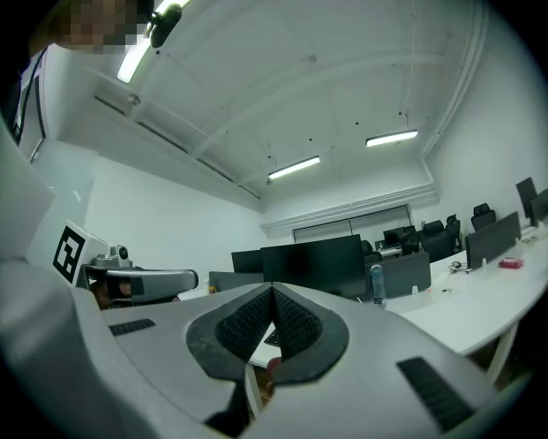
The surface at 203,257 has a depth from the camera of 90.8 in.
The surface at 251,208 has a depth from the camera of 166.5 in.
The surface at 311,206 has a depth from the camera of 150.9 in.
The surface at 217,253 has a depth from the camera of 103.0 in.
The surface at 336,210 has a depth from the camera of 133.9 in.
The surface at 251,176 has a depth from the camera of 142.0 in.
